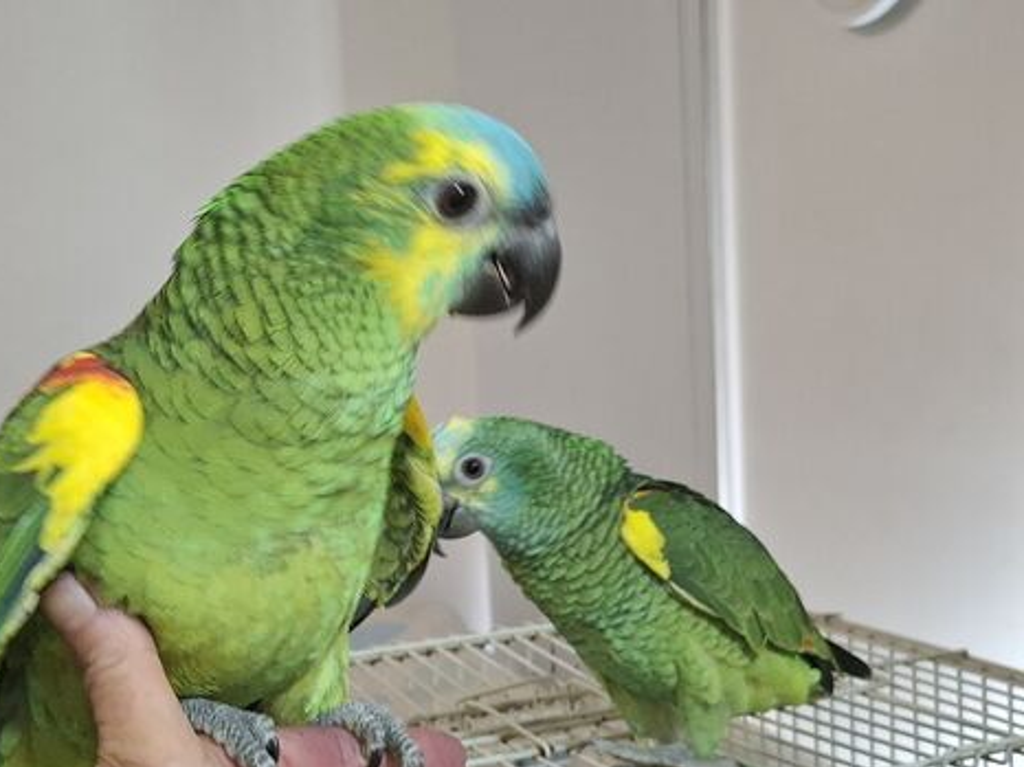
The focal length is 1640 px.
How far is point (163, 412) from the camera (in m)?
0.586
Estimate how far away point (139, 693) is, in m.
0.564
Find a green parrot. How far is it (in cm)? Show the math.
Location: (638, 585)
Opposite edges: (449, 423), (787, 704)
Size in pixels = sqrt((787 - 449)^2 + (704 - 423)^2) = 440 px
True size ≈ 22.2 cm
Distance from the camera = focal length * true size / size in pixels = 1640 * 22.2 / 440 = 82.7 cm
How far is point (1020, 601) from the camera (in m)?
0.896
